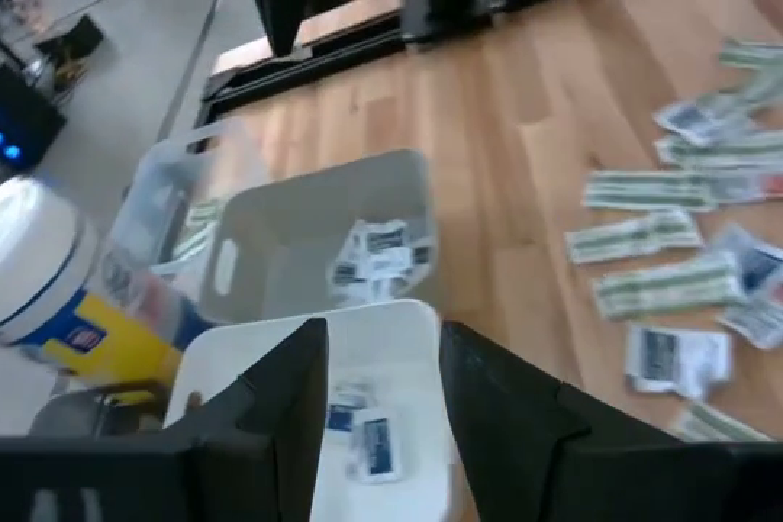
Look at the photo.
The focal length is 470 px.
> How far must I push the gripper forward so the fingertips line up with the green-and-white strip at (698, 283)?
0.194 m
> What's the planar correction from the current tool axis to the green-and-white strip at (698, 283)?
Right 0.222 m / down 0.063 m
